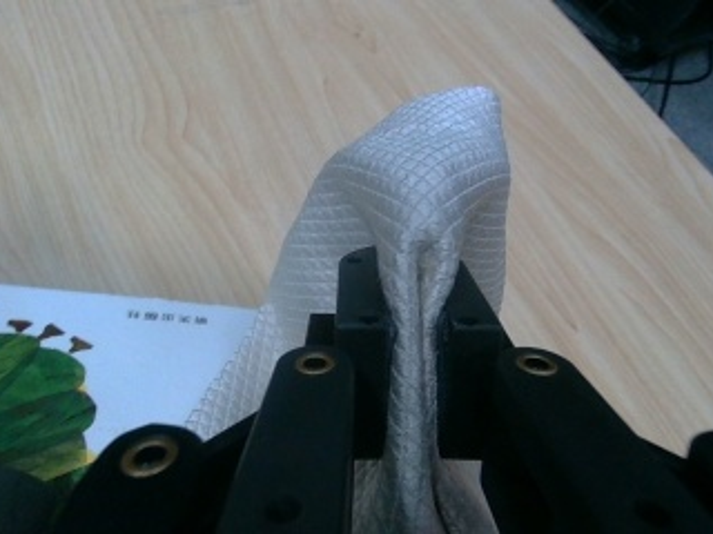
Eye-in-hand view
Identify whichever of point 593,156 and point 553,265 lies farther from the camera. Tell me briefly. point 593,156
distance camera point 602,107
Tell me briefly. Approximately 0.387 m.
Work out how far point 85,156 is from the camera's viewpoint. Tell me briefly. I'd estimate 0.285 m.
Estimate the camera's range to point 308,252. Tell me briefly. 0.126 m or so.
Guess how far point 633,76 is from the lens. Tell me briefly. Roughly 1.394 m.
